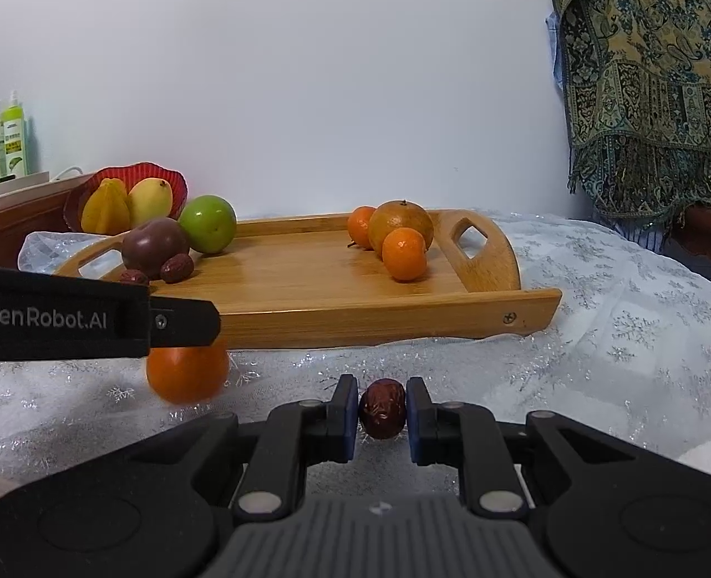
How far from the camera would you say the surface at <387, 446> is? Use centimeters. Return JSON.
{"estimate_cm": 14.1}
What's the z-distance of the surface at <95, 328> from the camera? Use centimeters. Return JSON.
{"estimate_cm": 8.6}
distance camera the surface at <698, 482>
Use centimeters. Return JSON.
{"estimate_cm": 4.6}
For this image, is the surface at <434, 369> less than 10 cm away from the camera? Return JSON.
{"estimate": false}
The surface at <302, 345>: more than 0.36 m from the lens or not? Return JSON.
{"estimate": false}
